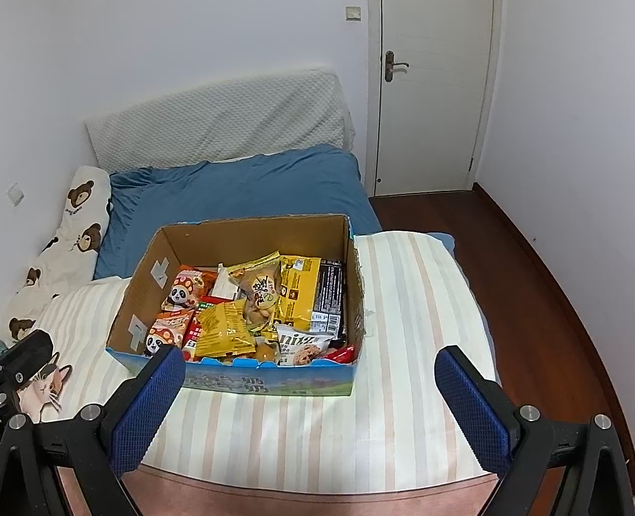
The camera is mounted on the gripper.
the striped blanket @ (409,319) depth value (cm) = 45.5
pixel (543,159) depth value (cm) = 136.4
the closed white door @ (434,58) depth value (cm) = 145.3
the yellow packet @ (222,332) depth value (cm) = 39.7
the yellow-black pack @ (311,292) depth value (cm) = 46.2
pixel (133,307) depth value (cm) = 41.0
